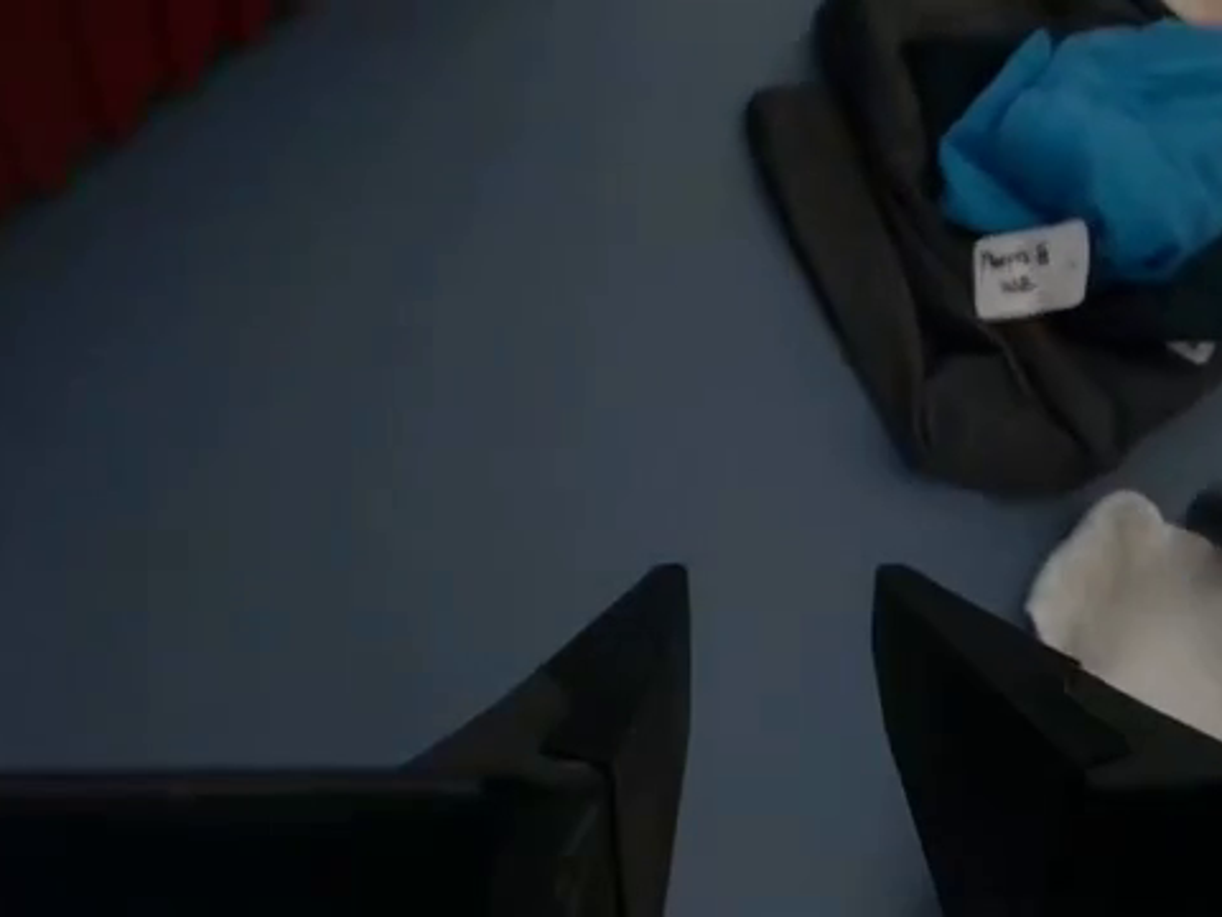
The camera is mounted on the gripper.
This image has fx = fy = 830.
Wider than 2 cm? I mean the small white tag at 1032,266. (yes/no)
Yes
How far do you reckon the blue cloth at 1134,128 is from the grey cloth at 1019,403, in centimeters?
Approx. 12.6 cm
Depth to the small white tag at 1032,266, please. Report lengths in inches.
Approx. 14.2 in
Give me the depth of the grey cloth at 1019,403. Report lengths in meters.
Approx. 0.366 m
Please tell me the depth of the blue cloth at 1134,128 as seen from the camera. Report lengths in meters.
Approx. 0.350 m
